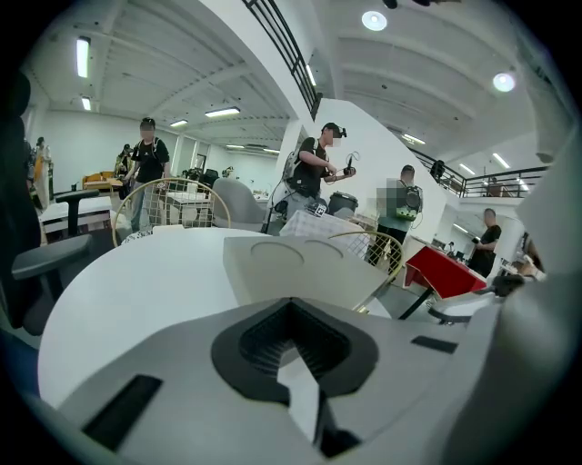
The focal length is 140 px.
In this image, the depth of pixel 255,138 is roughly 4.6 m.
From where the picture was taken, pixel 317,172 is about 1.4 m away.
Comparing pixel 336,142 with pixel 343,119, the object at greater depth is pixel 343,119.
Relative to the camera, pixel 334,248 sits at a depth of 0.3 m.
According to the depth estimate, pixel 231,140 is 4.7 m from the camera.
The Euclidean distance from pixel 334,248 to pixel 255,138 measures 5.9 m.
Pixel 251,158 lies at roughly 5.4 m from the camera.
